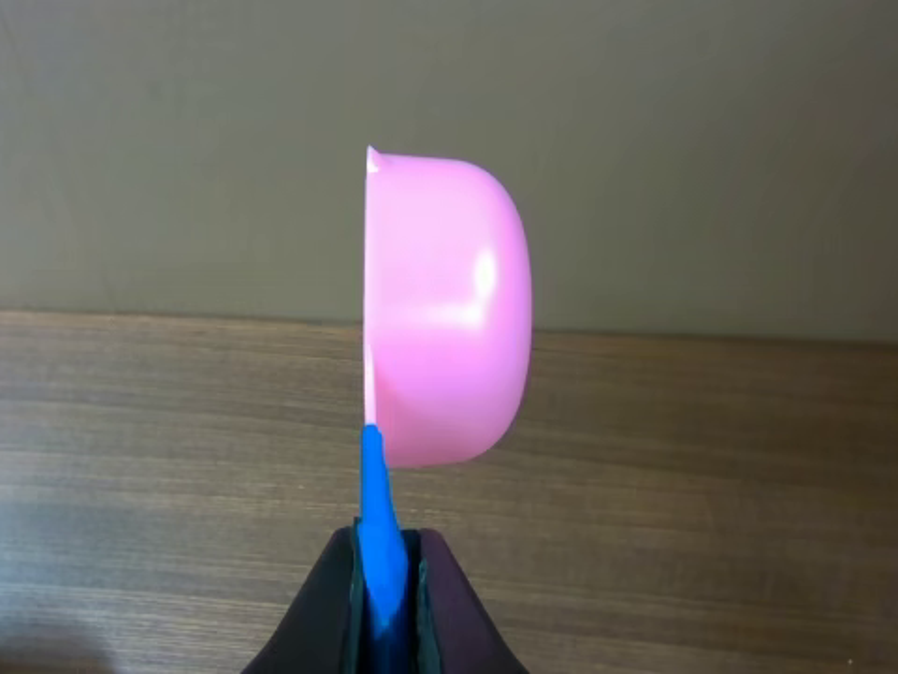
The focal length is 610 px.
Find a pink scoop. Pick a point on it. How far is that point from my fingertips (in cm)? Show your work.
Where the fingertips would meet: pixel (389, 558), depth ≈ 9.5 cm
Pink scoop: pixel (448, 311), depth ≈ 10.9 cm
Ahead = object depth − fingertip depth = 10.9 − 9.5 = 1.4 cm
Right of the fingertips ≈ 1.1 cm
Down from the fingertips ≈ -3.9 cm
Distance = √(ahead² + right² + down²) = √(1.4² + 1.1² + (-3.9)²) = 4.3 cm
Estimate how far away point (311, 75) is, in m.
0.370
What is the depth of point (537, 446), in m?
0.444
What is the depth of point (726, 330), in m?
0.519
